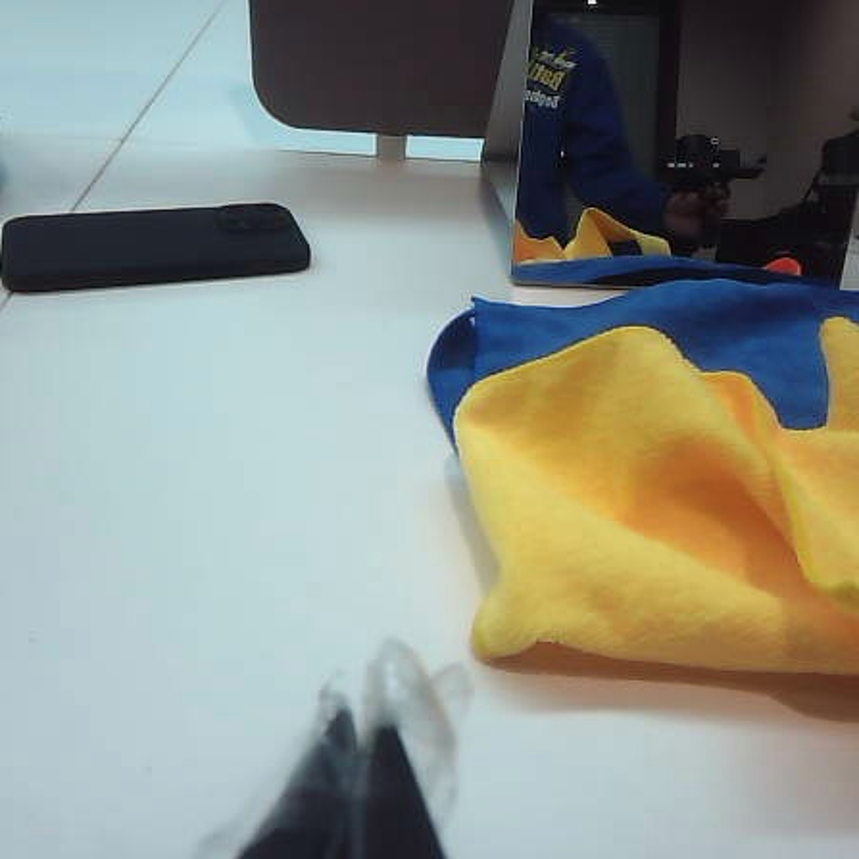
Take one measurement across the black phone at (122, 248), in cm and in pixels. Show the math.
Real size ≈ 16.0 cm
Endpoints: (1, 255), (304, 238)
Size in pixels = √((304 - 1)² + (255 - 238)²) = 303 px
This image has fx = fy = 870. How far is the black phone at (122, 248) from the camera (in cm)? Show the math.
Distance = focal length × real size / size in pixels = 870 × 16.0 / 303 = 45.9 cm
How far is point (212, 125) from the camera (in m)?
0.696
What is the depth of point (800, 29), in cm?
47.7
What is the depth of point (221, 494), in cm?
33.1
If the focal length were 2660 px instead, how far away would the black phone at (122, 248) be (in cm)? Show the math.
Distance = focal length × real size / size in pixels = 2660 × 16.0 / 303 = 140.5 cm
